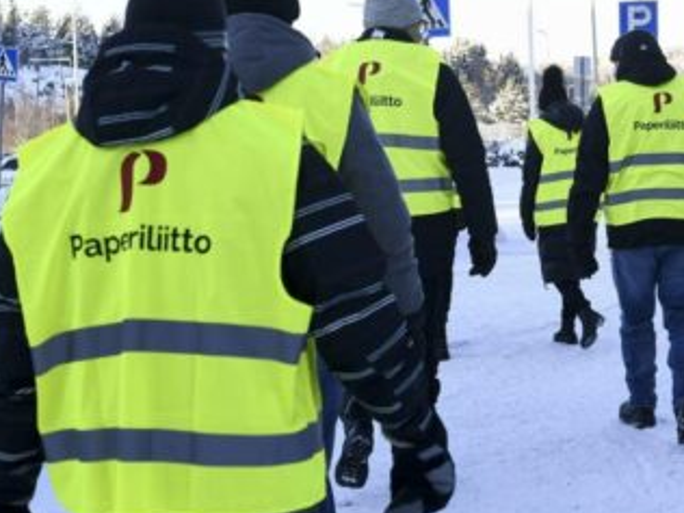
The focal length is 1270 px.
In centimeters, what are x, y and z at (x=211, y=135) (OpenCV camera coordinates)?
(-24, -22, 237)

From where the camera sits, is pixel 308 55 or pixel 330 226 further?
pixel 308 55

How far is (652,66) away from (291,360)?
456 cm

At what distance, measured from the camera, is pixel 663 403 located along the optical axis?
732 centimetres

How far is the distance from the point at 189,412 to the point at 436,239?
341 cm

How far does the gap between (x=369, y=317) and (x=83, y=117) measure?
0.65 m

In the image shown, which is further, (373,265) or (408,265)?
(408,265)

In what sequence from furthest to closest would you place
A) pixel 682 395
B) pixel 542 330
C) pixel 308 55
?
pixel 542 330 > pixel 682 395 > pixel 308 55

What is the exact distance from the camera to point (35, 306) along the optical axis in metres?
2.48

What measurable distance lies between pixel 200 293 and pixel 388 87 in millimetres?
3268

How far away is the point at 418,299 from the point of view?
4.27 metres

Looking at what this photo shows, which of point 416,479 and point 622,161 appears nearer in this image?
point 416,479

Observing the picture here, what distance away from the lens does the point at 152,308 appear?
7.82 feet

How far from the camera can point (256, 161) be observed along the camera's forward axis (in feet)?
7.72

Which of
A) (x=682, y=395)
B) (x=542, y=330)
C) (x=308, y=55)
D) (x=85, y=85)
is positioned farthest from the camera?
(x=542, y=330)

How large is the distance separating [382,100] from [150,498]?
11.0ft

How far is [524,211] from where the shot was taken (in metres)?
9.18

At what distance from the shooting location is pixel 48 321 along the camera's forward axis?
2476 mm

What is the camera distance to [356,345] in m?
2.46

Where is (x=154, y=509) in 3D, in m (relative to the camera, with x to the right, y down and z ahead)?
(-0.34, 0.46, 2.42)

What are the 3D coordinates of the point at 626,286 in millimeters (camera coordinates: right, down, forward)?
(1456, 159, 6420)

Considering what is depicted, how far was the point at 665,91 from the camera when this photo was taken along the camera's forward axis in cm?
647

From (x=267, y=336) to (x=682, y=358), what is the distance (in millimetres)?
4315
